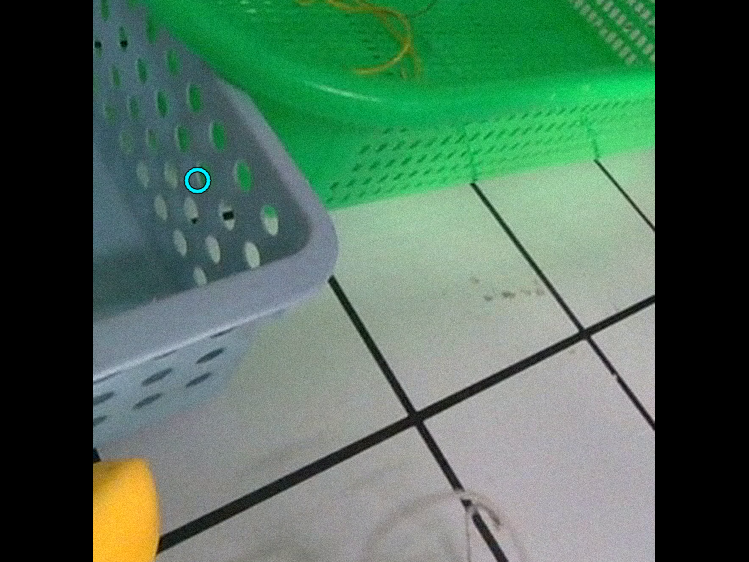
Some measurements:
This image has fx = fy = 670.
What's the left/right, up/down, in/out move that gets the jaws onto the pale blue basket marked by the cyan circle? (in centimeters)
6.0 centimeters to the left, 0.5 centimeters up, 11.3 centimeters forward
